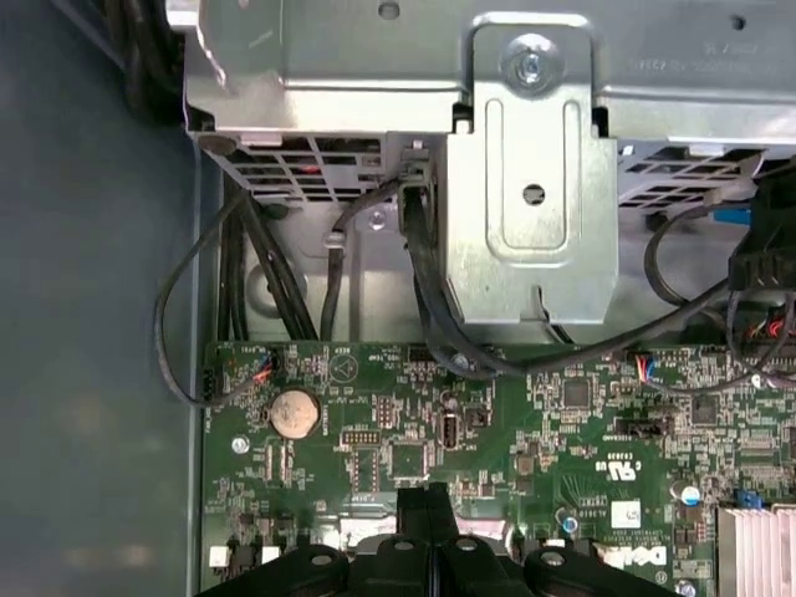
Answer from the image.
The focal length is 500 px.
> With fake shallow focus locked on the nearest part of the scene, which of the coin battery at (295, 408) or the metal drive cage would look softer?
The coin battery.
> If the rule is 'grab the metal drive cage unless it is closer to the camera than the coin battery at (295, 408)', should the metal drive cage be grabbed?
No.
> If a sideways scanning beam hits the coin battery at (295, 408) after the metal drive cage, is it travelling toward the right or left?
Left.
> In Hebrew reading order, which of the metal drive cage or the coin battery at (295, 408) would be read first?
The metal drive cage.
